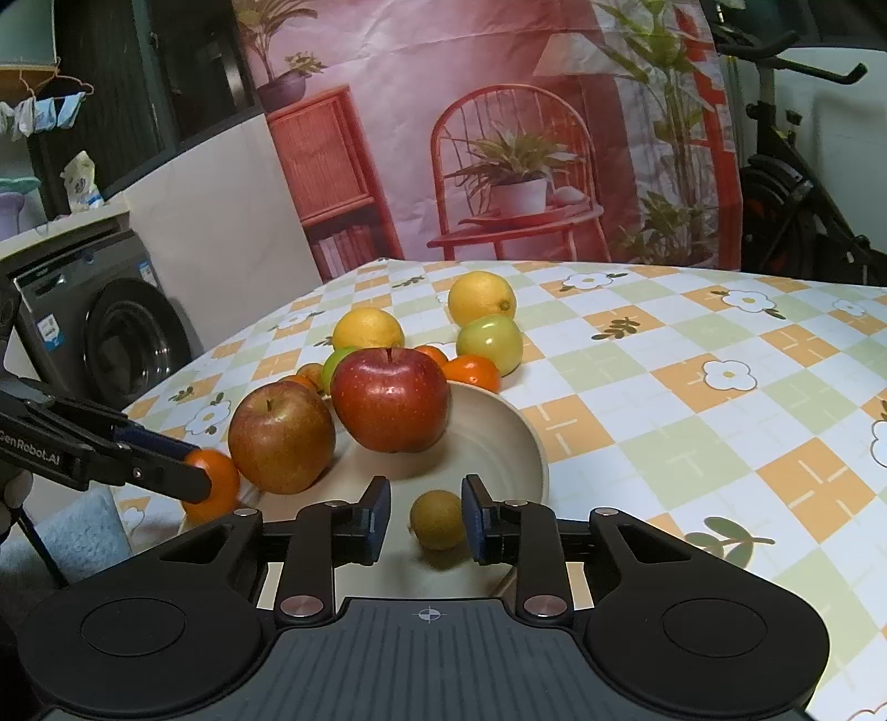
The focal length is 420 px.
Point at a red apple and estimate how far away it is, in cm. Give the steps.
Location: (389, 394)
Edges: (332, 400), (449, 400)
Span in pixels = 449 - 332 = 117 px
Physical span ≈ 6.4 cm
Distance from the camera = focal length · physical span / span in pixels = 420 · 6.4 / 117 = 23.0 cm
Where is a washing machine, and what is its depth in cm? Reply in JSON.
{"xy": [100, 329], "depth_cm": 87.9}
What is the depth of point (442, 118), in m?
0.816
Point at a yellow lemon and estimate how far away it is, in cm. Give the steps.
Location: (478, 294)
Edges: (447, 302), (513, 290)
Span in pixels = √((513 - 447)² + (302 - 290)²) = 67 px
Physical span ≈ 5.8 cm
Distance from the camera = focal length · physical span / span in pixels = 420 · 5.8 / 67 = 36.4 cm
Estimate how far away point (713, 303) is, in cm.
30.9
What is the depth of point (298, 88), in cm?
74.9
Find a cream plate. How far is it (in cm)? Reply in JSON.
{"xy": [488, 439], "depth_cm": 22.6}
